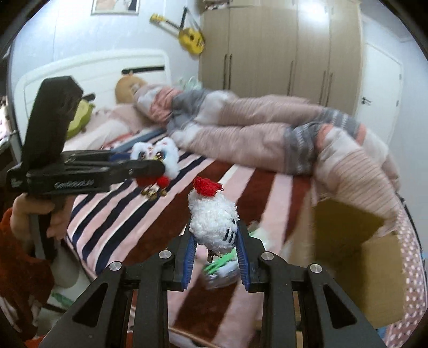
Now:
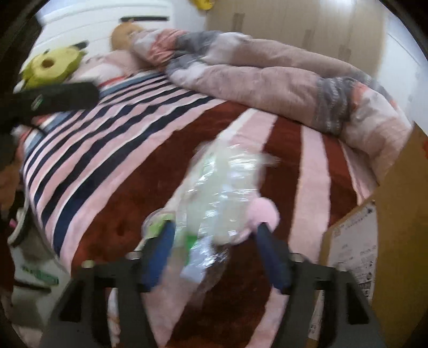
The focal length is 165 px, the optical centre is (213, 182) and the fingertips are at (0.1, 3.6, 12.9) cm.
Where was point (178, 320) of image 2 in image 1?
[179, 310]
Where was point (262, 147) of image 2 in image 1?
[236, 201]
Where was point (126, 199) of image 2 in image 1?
[150, 241]
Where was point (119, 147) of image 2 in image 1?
[140, 206]
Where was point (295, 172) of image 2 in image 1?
[258, 218]
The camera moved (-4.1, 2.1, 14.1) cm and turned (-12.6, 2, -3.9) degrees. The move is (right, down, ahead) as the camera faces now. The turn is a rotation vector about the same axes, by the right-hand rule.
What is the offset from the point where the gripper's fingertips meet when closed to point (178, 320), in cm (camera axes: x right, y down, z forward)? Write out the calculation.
Match in image 1: (179, 310)
Lens distortion: significant, but it mostly cancels in the depth
Corrected for the turn = (179, 310) rotated by (12.6, -2, 3.9) degrees = (171, 258)
Shift in y = 258 - 320 = -62 px
Pixels from centre = 258 - 182 = 76 px
Depth = (focal length × move down - pixels from centre × move ahead) / shift = (165 × 2.1 - 76 × 14.1) / (-62) = (346.5 - 1071.6) / (-62) = -725.1 / (-62) = 11.7 cm
Right of the camera ≈ -3.4 cm
Down from the camera ≈ 13.4 cm
Offset = (right, down, depth) - fingertips = (-3.4, 13.4, 11.7) - (0.1, 3.6, 12.9) = (-3.5, 9.8, -1.2) cm
Between the fingers? no
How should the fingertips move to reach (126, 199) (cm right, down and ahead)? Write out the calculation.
Match in image 1: (150, 241)
Lens distortion: too large to triangulate
Estimated depth ≈ 19.0 cm
Right of the camera ≈ -11.1 cm
Down from the camera ≈ 2.1 cm
Offset = (right, down, depth) - fingertips = (-11.1, 2.1, 19.0) - (0.1, 3.6, 12.9) = (-11.2, -1.5, 6.1) cm
Between the fingers? no
